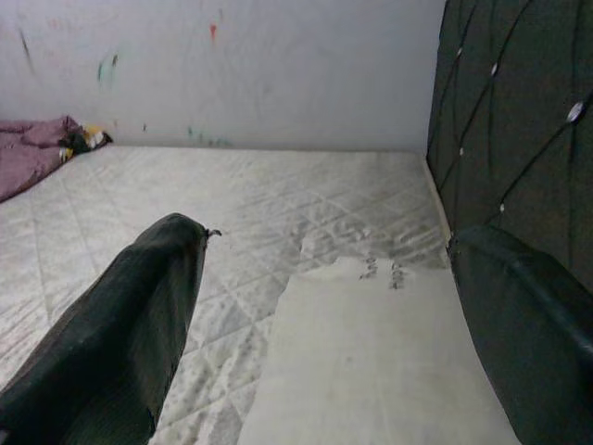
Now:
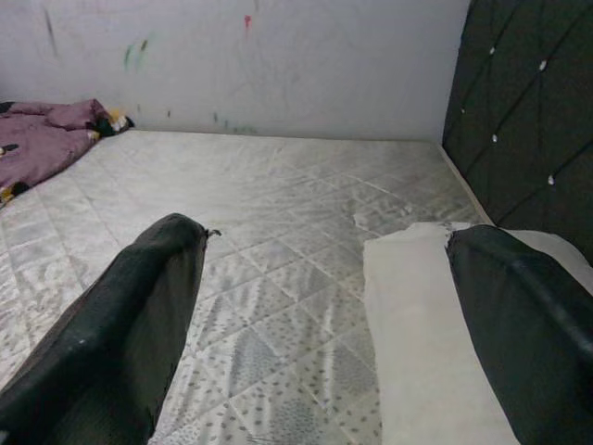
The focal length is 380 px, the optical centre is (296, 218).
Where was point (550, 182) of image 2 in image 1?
[501, 208]
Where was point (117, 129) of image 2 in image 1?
[92, 145]
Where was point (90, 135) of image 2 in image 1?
[61, 153]
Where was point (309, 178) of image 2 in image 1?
[269, 196]
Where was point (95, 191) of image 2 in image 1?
[46, 213]
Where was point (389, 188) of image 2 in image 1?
[351, 207]
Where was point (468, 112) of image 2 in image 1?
[442, 120]
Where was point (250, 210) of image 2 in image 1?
hidden
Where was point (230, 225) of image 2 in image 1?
hidden
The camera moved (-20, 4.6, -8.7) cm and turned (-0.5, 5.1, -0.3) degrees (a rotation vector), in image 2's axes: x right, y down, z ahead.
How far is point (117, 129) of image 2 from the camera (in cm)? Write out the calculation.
Match in image 1: (92, 145)
Lens distortion: small
Corrected for the turn = (92, 145) rotated by (0.5, -5.1, 0.3) degrees = (46, 136)
Shift in x = 46 - 117 = -71 px
Pixels from centre = 46 - 296 = -250 px
Depth = (focal length * move right - pixels from centre * move ahead) / shift = (380 * (-20) - (-250) * (-8.7)) / (-71) = (-7600 - 2175) / (-71) = -9775 / (-71) = 137.7 cm
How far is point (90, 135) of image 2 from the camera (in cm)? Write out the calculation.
Match in image 1: (61, 153)
Lens distortion: small
Corrected for the turn = (61, 153) rotated by (0.5, -5.1, 0.3) degrees = (11, 144)
Shift in x = 11 - 90 = -79 px
Pixels from centre = 11 - 296 = -285 px
Depth = (focal length * move right - pixels from centre * move ahead) / shift = (380 * (-20) - (-285) * (-8.7)) / (-79) = (-7600 - 2479.5) / (-79) = -10079.5 / (-79) = 127.6 cm
